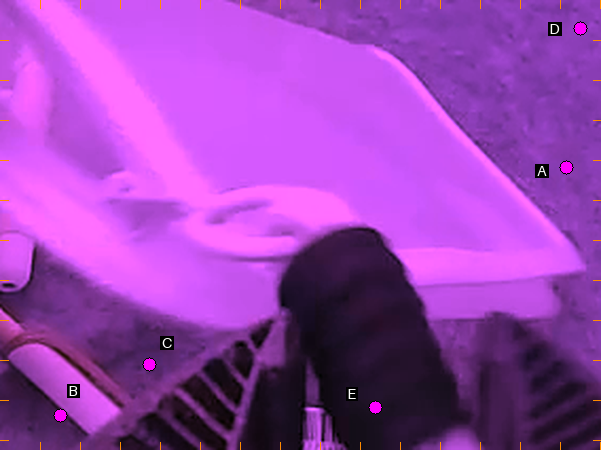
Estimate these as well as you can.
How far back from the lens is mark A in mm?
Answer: ~430 millimeters.
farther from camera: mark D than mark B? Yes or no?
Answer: Yes.
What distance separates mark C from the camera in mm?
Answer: ~284 millimeters.
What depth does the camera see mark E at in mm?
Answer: ~121 millimeters.
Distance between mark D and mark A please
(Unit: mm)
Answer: ~100 millimeters.
